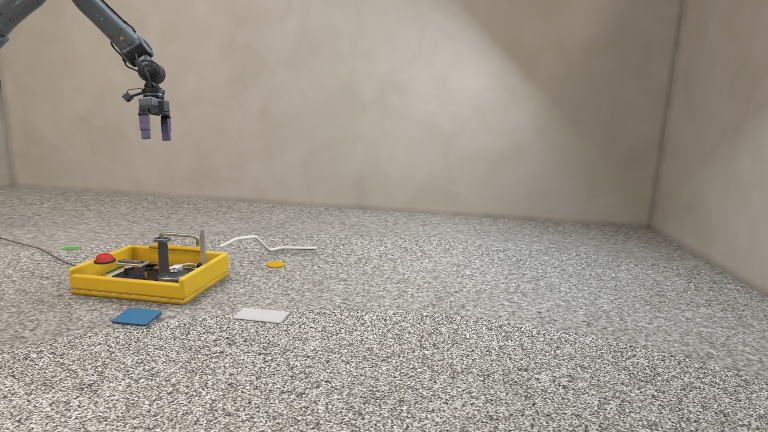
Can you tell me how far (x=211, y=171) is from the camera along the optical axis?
155.37 inches

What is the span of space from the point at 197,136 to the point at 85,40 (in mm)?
1169

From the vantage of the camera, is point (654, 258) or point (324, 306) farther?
point (654, 258)

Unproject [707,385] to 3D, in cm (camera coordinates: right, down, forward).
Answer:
(93.0, 48.7, 140.8)

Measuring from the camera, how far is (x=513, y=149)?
3549 mm

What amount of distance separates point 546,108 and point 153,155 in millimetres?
3088

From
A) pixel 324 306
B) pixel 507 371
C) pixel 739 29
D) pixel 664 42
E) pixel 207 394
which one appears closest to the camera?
pixel 207 394

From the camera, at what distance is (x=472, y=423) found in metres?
1.19

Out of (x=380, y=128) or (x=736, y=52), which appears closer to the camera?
(x=736, y=52)

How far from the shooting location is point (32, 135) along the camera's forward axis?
413.4 cm

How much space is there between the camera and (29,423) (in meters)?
1.13

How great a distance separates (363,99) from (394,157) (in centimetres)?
48.7

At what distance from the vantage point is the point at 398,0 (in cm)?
347.2

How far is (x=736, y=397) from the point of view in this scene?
135.1cm

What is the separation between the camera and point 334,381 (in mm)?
1358

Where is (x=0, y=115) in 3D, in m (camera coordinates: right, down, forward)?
(-3.211, -0.841, 4.101)

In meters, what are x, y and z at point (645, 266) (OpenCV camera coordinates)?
(1.369, 0.264, 2.564)

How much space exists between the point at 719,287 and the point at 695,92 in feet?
4.33

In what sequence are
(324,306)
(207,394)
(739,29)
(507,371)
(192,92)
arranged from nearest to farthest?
(207,394) → (507,371) → (324,306) → (739,29) → (192,92)

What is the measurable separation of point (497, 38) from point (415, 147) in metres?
0.95

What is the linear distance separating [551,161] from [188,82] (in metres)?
2.83

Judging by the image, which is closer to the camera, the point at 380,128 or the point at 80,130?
the point at 380,128

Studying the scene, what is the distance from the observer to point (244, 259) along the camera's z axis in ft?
7.99
